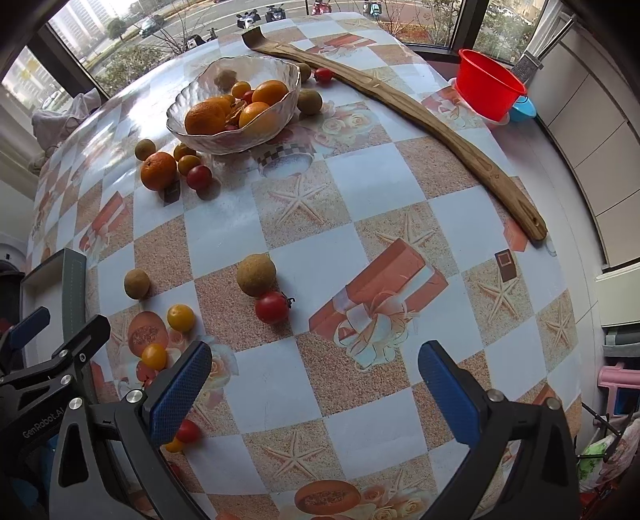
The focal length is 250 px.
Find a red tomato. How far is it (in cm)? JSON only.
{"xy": [272, 306], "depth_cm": 15.3}
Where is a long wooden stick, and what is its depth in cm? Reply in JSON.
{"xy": [376, 89], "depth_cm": 19.4}
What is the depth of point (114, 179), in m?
0.22
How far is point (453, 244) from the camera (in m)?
0.17
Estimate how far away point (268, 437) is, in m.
0.15
